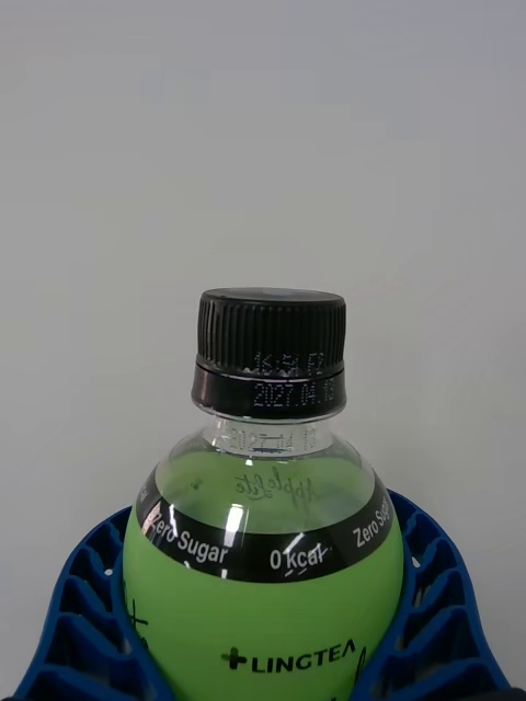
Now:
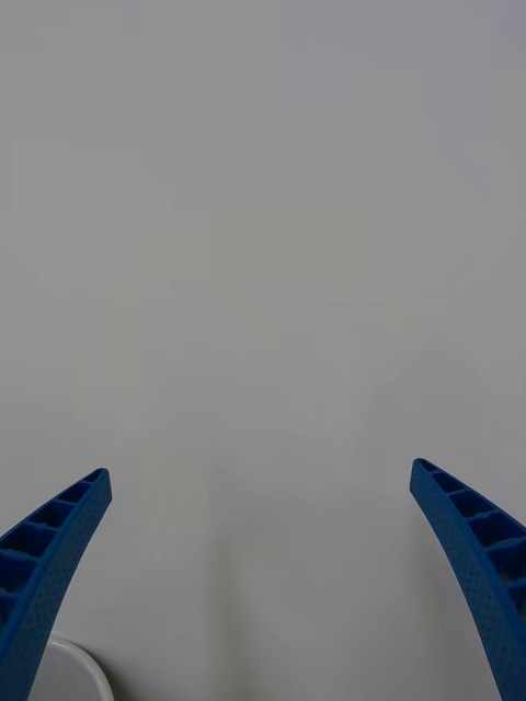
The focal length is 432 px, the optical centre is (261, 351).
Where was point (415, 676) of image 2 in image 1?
out of view
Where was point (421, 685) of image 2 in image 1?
out of view
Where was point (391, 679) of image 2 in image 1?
out of view
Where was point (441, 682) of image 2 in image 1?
out of view
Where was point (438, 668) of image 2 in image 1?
out of view
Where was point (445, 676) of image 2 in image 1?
out of view
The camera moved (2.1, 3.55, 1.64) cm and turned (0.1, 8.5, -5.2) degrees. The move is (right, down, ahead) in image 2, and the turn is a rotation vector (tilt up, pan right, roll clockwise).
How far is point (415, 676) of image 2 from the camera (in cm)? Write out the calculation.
In image 1: out of view, so can't triangulate
Estimated depth ≈ 22.1 cm
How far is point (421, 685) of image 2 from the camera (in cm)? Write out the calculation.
In image 1: out of view, so can't triangulate
Estimated depth ≈ 22.0 cm
